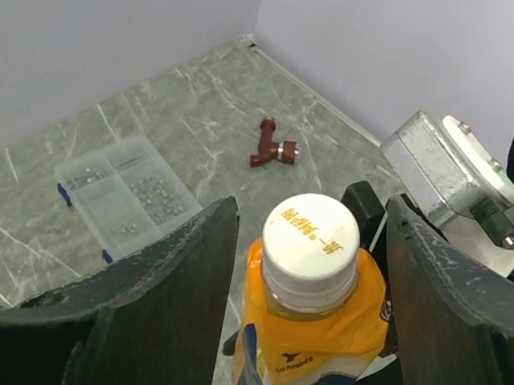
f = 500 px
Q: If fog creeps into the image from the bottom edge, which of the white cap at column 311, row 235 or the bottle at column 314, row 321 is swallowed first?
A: The bottle
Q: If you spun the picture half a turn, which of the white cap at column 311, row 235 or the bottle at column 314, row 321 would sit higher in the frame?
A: The bottle
